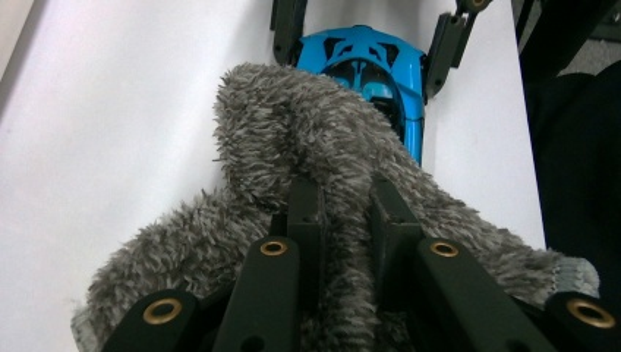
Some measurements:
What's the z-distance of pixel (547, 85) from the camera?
The depth is 12.3 in.
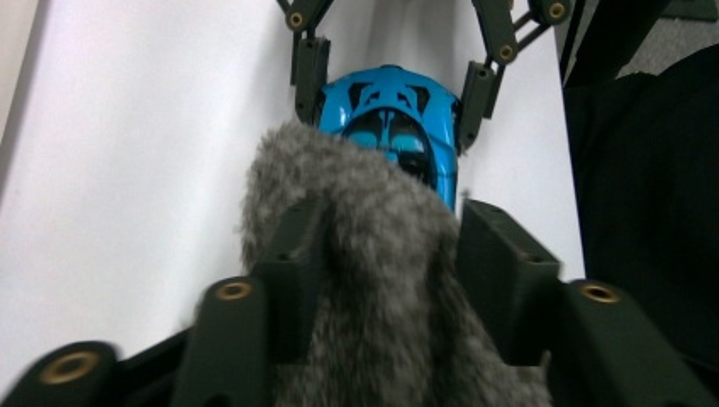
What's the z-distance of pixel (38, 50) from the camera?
The depth is 8.2 in.
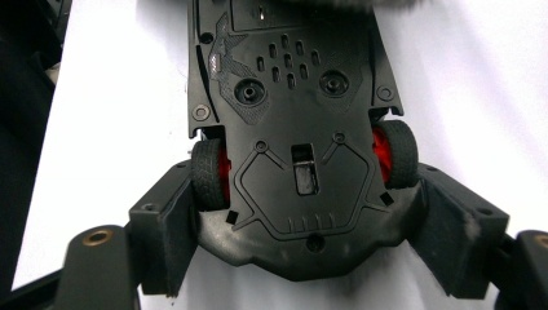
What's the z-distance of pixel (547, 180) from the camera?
The depth is 4.3 in.
